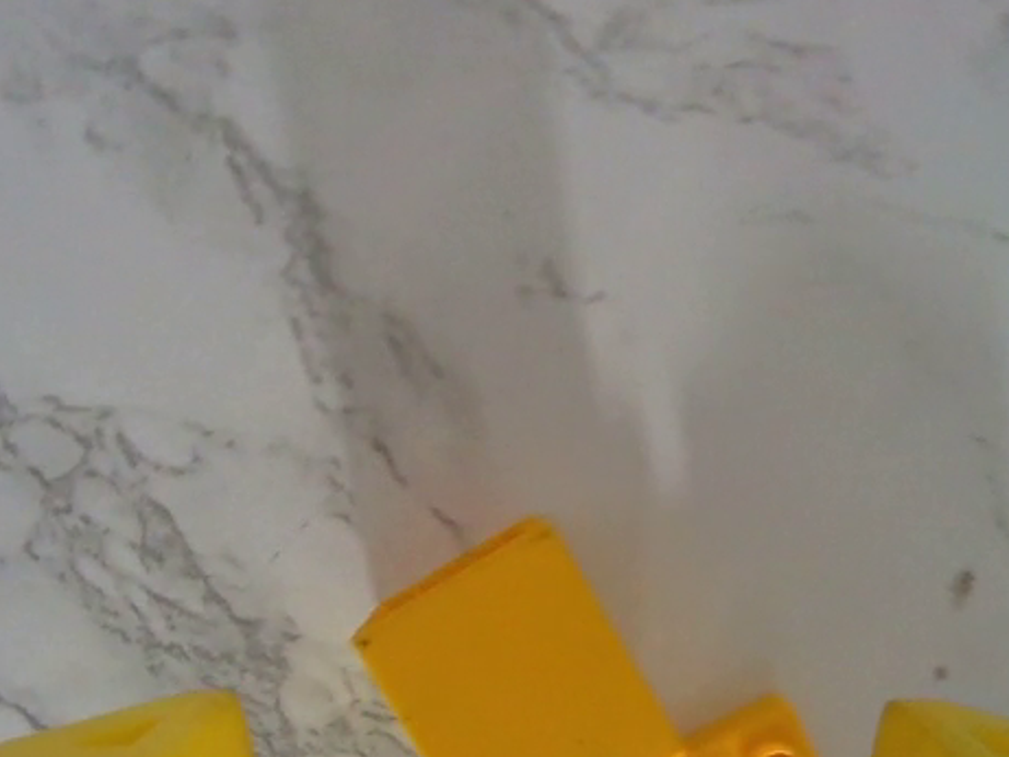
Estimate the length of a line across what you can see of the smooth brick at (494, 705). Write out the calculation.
True size ≈ 3.1 cm
Edges: (418, 751), (616, 634)
Size in the image = √((616 − 418)² + (751 − 634)²) = 230 px
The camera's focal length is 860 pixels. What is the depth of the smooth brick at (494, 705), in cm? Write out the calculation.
Depth = focal length × true size ÷ size in the image = 860 × 3.1 ÷ 230 = 11.6 cm
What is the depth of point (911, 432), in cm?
15.6
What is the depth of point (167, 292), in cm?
14.4
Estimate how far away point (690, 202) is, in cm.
15.3
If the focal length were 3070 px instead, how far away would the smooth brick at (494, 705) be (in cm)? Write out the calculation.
Depth = focal length × true size ÷ size in the image = 3070 × 3.1 ÷ 230 = 41.4 cm
